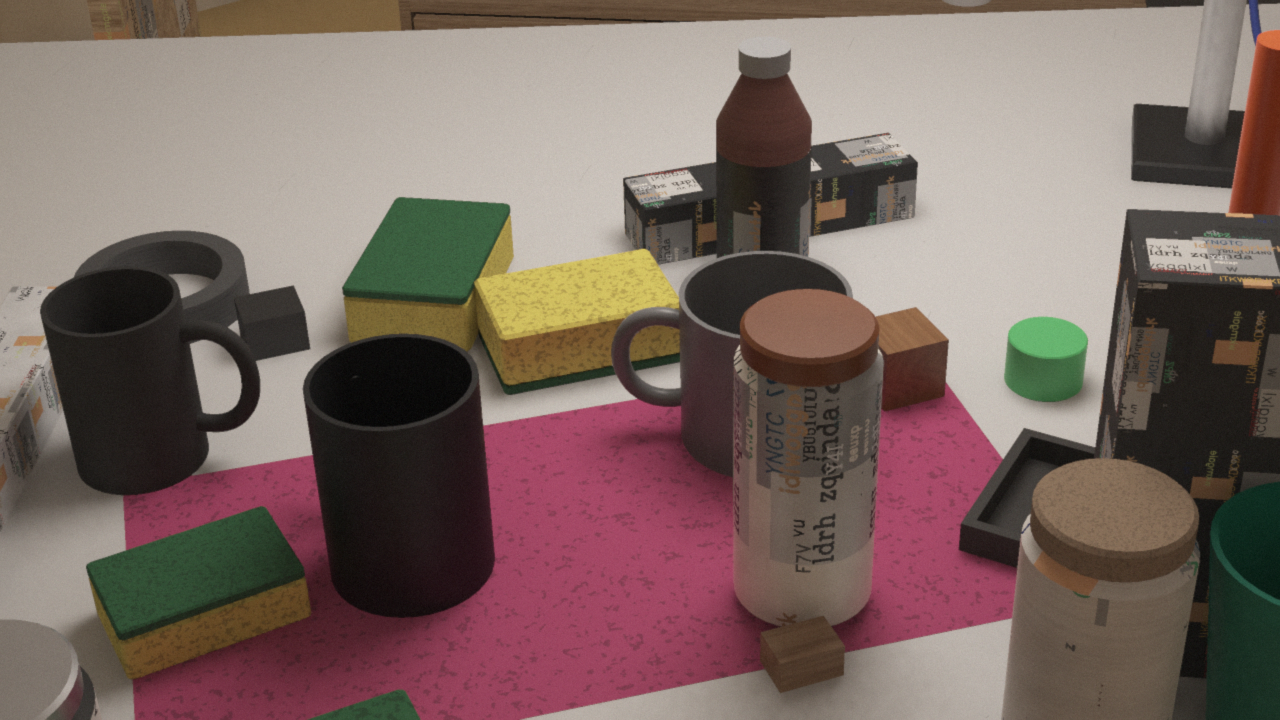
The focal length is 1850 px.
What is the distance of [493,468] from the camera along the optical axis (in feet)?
3.227

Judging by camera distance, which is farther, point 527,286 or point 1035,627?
point 527,286

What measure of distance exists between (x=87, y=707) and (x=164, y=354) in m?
0.258

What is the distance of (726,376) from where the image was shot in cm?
93.8

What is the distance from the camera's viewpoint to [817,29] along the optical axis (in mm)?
1464

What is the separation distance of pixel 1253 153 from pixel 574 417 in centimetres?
38.0

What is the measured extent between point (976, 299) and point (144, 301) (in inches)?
19.07

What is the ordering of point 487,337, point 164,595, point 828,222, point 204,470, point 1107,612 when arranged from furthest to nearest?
1. point 828,222
2. point 487,337
3. point 204,470
4. point 164,595
5. point 1107,612

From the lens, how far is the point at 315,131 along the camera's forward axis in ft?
4.375

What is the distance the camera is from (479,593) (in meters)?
0.898

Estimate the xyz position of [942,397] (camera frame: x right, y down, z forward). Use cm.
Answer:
(16.8, 2.1, 102.8)

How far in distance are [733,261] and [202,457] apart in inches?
11.96

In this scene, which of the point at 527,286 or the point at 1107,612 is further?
the point at 527,286

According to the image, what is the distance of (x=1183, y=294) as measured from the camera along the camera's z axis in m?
0.729

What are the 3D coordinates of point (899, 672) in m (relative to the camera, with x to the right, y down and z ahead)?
(0.118, 0.143, 0.844)

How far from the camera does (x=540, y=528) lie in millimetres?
939

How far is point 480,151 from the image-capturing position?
1.299 m
